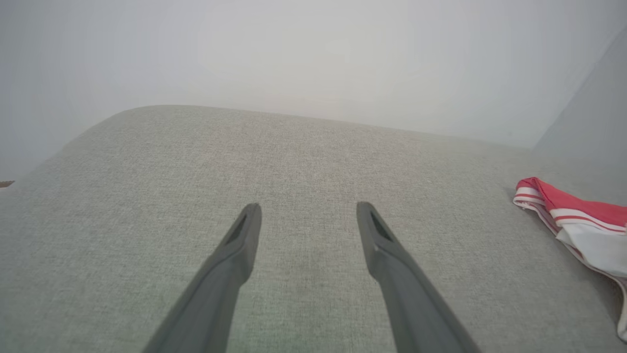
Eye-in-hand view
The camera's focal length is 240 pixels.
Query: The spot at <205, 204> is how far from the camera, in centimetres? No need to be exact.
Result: 22 cm.
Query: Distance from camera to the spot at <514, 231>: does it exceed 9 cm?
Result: Yes.
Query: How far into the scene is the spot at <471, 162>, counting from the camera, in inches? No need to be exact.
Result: 13 in.
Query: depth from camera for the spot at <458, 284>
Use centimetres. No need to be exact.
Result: 18 cm.
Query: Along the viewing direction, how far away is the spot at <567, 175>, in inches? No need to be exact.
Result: 14 in.
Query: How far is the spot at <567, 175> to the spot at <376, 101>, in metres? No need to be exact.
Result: 0.39 m.
